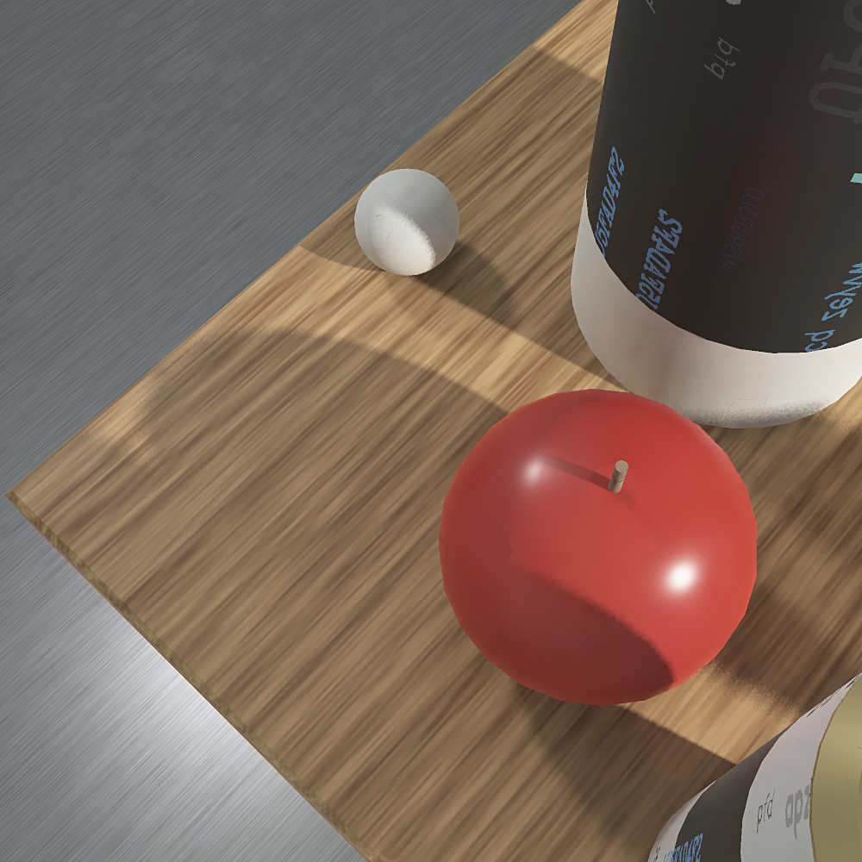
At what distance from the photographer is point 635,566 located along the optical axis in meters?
0.22

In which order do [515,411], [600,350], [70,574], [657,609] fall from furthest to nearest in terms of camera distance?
[70,574], [600,350], [515,411], [657,609]

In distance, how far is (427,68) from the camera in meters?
1.59

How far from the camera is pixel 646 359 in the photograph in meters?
0.29

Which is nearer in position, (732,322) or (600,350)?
(732,322)

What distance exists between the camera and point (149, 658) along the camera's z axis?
1.22m

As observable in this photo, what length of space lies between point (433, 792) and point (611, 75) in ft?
0.54

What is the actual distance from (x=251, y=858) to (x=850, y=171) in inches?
42.30

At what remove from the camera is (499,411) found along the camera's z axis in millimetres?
301

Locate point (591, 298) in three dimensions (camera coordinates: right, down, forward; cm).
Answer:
(4.2, -3.5, 29.4)

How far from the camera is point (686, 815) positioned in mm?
220

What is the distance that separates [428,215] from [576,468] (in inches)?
4.06

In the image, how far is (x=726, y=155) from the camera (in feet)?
0.70

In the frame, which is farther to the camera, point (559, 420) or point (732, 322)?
point (732, 322)

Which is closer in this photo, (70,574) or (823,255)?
(823,255)

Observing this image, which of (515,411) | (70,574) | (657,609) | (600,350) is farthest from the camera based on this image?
(70,574)

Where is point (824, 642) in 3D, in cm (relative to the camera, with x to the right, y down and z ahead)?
(9.6, 5.2, 27.2)

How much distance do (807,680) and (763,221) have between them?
0.374 feet

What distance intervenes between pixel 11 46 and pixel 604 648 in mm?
1654

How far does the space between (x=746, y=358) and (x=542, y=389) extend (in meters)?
0.06

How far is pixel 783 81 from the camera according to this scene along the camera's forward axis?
0.628 feet

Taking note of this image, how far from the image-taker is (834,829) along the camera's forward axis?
0.13 meters

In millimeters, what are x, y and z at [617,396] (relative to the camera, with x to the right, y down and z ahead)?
(40, -8, 241)
